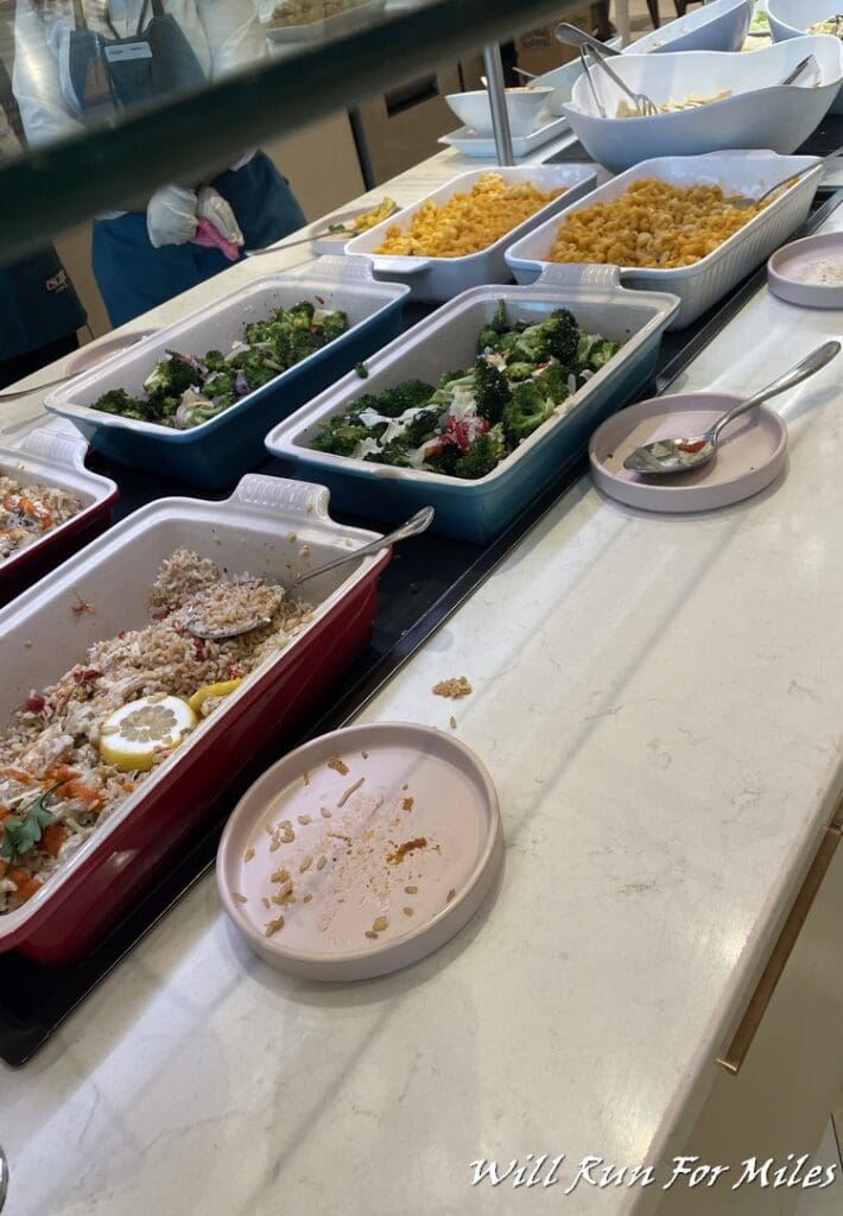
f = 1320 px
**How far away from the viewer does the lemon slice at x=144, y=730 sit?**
35.1 inches

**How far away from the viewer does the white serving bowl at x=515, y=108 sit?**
70.9 inches

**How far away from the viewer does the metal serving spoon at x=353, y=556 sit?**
36.9 inches

